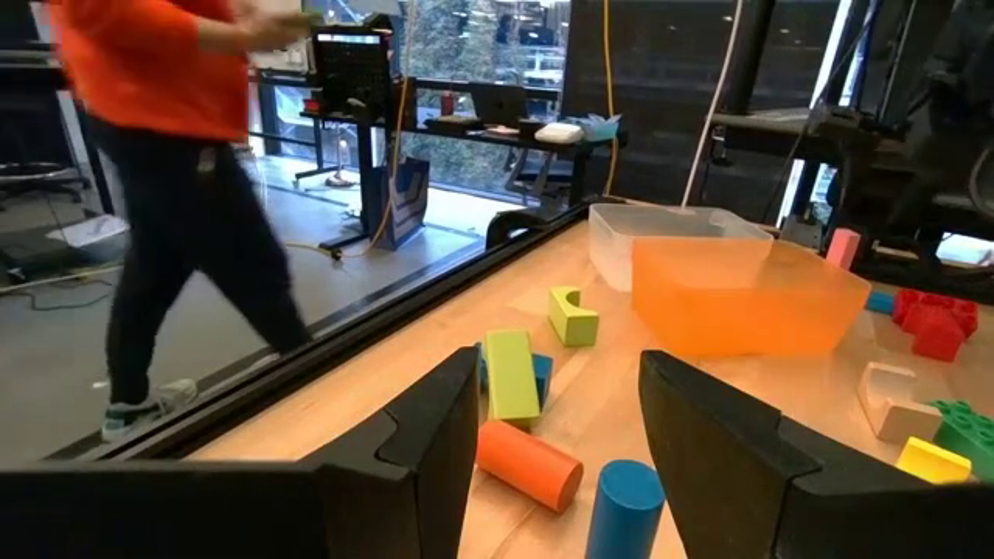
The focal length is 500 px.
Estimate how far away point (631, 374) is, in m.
0.41
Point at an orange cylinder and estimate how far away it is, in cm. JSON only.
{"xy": [528, 463], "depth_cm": 27.9}
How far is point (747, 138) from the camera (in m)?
1.05
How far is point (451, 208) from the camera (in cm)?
371.7
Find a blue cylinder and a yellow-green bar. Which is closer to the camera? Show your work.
Blue cylinder: at (625, 505), depth ≈ 21.0 cm
Yellow-green bar: at (510, 374), depth ≈ 32.7 cm
Comparison: 21.0 < 32.7
Answer: blue cylinder
